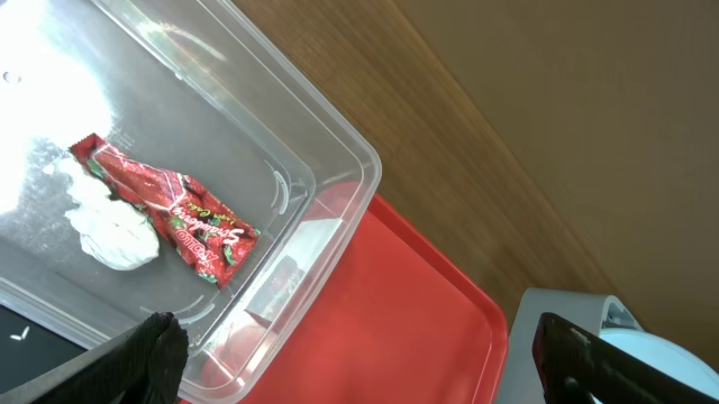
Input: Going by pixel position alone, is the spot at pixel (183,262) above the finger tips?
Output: Yes
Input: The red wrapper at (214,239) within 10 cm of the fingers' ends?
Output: No
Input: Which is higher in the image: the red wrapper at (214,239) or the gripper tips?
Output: The red wrapper at (214,239)
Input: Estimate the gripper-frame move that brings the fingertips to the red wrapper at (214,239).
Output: Left 11.0 cm, down 7.3 cm, forward 16.3 cm
